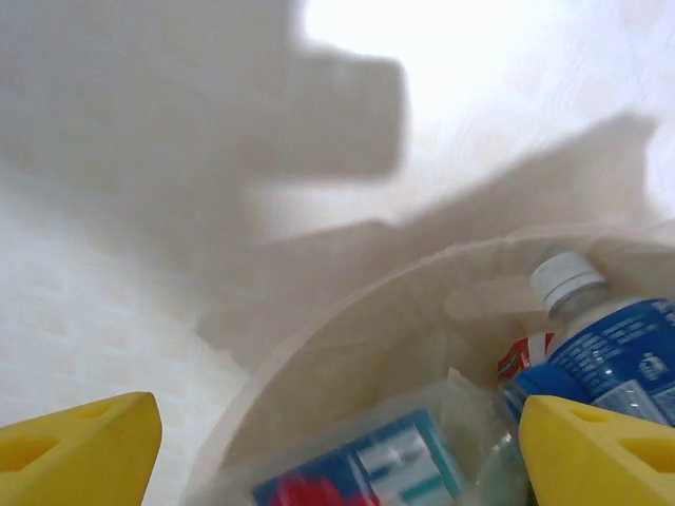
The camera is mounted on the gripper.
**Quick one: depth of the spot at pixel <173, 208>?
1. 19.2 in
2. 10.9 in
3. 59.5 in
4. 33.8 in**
2. 10.9 in

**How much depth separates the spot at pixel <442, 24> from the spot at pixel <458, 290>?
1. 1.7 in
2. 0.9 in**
1. 1.7 in

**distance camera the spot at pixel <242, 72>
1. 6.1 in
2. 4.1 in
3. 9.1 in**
3. 9.1 in

